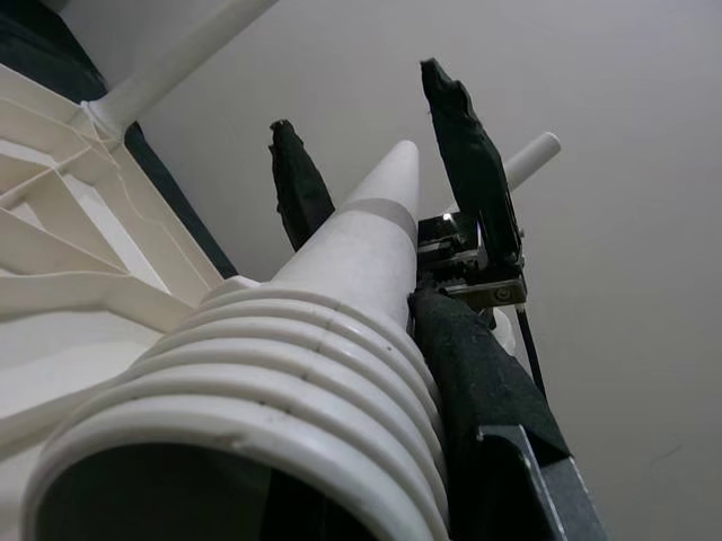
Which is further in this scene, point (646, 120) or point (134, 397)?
point (646, 120)

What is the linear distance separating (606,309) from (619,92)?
1.025 ft

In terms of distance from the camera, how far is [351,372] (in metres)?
0.07

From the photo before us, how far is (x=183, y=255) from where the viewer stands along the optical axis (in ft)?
1.46

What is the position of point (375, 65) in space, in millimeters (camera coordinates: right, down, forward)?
(20, -309, 690)

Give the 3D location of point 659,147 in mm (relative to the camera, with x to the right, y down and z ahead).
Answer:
(424, -176, 646)

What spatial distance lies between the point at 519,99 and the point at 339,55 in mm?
277

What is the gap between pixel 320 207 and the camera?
19.8 centimetres

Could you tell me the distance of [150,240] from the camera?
0.42 meters

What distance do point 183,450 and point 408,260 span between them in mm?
71

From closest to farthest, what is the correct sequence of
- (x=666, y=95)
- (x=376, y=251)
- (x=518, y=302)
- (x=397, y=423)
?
1. (x=397, y=423)
2. (x=376, y=251)
3. (x=518, y=302)
4. (x=666, y=95)

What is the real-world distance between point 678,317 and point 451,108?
664 mm

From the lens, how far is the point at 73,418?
0.07m

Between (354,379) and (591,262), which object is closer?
(354,379)

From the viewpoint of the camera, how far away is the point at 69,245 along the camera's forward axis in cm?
28.0

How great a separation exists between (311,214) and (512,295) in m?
0.09

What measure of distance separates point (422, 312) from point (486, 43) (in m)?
0.70

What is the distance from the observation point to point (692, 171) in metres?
0.64

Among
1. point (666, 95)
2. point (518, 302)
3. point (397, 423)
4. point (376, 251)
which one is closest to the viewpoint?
point (397, 423)

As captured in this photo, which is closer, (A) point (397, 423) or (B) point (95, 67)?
(A) point (397, 423)

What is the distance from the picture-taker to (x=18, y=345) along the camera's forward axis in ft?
0.76

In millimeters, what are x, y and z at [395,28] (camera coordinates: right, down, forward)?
(51, -364, 687)

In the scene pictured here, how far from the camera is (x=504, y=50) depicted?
2.200 ft
